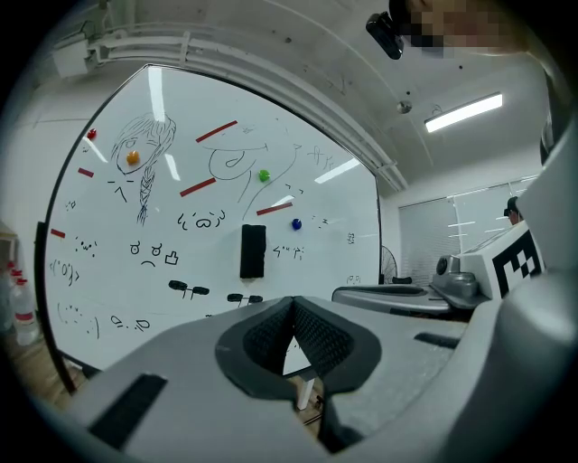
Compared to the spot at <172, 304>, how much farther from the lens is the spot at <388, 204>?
2293 mm

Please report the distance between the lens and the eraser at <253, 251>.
270 mm

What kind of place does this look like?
An indoor workspace or lab

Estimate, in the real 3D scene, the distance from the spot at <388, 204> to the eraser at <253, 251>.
3154 mm

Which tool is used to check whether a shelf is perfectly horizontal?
A spirit level

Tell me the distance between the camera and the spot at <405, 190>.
2230 mm

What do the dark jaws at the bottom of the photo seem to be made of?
They seem to be made of black rubber or plastic with a textured inner surface.

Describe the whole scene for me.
A wide, rounded view shows a large whiteboard covered with doodles, little faces and colored magnets, with dark gripper jaws in the foreground. To the right are some grey equipment and a black-and-white square marker, and people are partly visible at the right side. Long white lights hang from the ceiling, and bottles with red tops stand at the far left.

